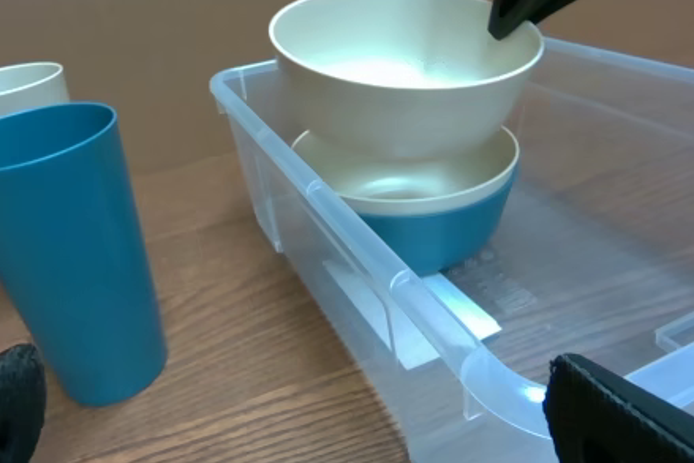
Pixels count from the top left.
Which side of the image centre has room free of the dark blue tall cup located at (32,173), left or right?

right

For a narrow frame that holds only half the photo, right or left, which half should go in so the dark blue tall cup is included?

left

